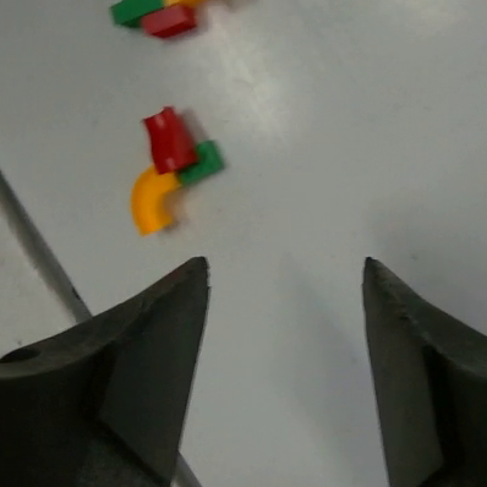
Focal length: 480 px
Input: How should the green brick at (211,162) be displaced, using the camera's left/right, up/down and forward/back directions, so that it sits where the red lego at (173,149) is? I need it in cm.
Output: 1.7 cm to the left, 0.5 cm up, 1.2 cm back
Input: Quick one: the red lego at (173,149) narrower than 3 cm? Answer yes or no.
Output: yes
